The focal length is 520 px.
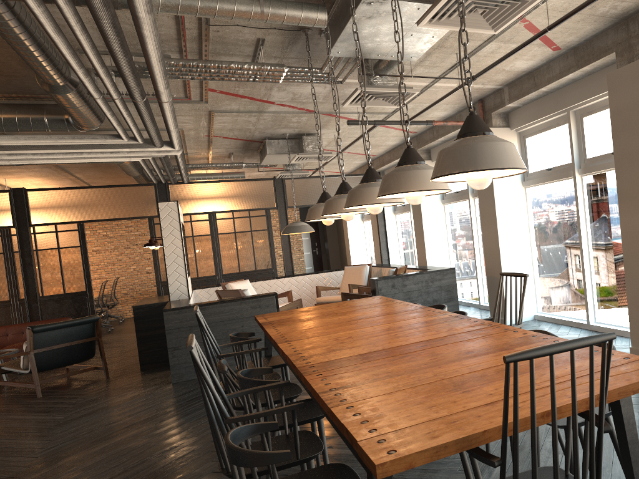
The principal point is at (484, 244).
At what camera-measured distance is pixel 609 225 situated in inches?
230

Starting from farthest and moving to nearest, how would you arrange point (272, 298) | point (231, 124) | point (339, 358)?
point (231, 124)
point (272, 298)
point (339, 358)

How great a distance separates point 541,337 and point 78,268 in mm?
10385

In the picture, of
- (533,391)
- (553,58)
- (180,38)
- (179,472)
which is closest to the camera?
(533,391)

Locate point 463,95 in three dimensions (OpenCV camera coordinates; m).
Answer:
(-0.28, -1.96, 6.79)

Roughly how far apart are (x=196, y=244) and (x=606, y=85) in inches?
347

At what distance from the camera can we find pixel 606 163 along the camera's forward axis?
18.8 ft

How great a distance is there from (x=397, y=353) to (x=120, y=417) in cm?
366

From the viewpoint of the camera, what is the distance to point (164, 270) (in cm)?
1016

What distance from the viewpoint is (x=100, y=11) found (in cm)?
272

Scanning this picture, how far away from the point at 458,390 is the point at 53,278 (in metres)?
10.7

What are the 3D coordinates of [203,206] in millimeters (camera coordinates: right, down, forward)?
(-5183, -701, 9570)

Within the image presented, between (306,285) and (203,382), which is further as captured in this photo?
(306,285)

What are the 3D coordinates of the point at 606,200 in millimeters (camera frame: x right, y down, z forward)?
(1376, -499, 5859)

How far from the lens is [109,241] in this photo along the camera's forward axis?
12796 millimetres

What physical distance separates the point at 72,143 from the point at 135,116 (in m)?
0.78

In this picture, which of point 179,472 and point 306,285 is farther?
point 306,285

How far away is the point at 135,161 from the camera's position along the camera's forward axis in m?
7.57

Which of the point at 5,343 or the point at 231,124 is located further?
the point at 5,343

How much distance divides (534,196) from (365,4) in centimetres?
414

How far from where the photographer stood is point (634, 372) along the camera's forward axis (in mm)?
1870

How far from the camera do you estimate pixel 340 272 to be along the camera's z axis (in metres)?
9.99

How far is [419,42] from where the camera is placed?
4080 mm
